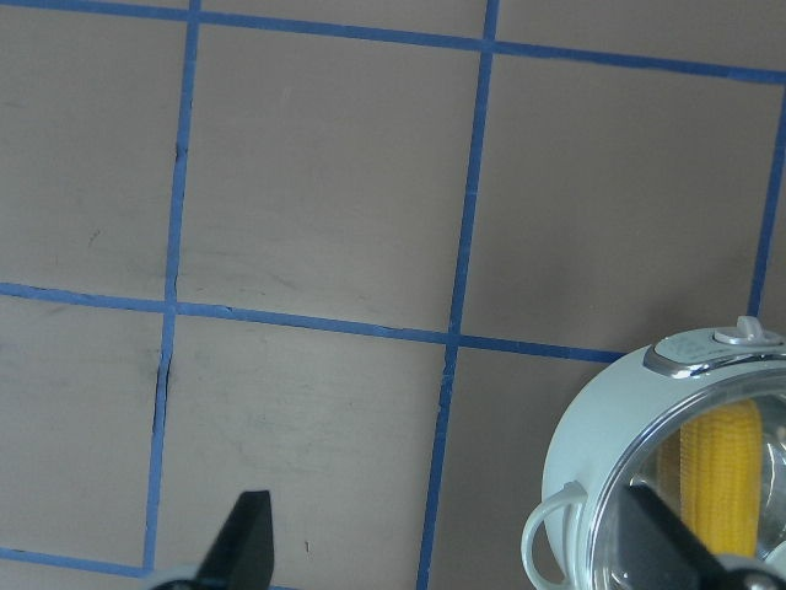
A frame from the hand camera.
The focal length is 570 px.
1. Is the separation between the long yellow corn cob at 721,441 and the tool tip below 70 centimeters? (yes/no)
Yes.
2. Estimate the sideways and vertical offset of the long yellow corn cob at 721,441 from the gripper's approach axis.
20.5 centimeters right, 6.3 centimeters down.
